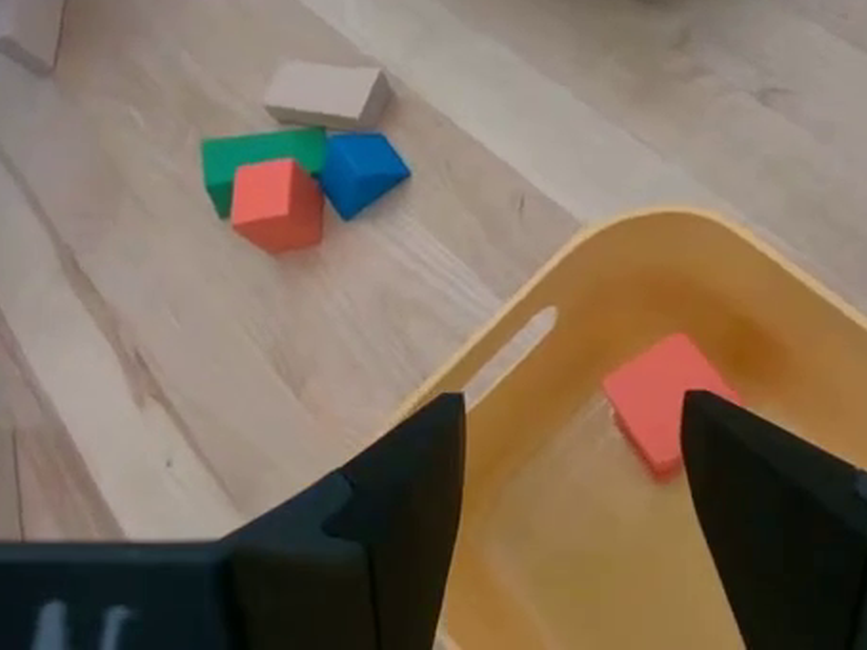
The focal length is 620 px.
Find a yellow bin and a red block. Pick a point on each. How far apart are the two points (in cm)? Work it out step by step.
Yellow bin: at (814, 345), depth ~ 16.9 cm
Red block: at (665, 403), depth ~ 18.2 cm
Difference across the image ~ 4.2 cm
Depth difference = 18.2 - 16.9 = 1.3 cm
Distance = sqrt(difference across the image**2 + depth difference**2) = sqrt(4.2**2 + 1.3**2) = 4.4 cm
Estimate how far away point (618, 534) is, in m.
0.219
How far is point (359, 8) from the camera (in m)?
0.340
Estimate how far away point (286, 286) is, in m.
0.289
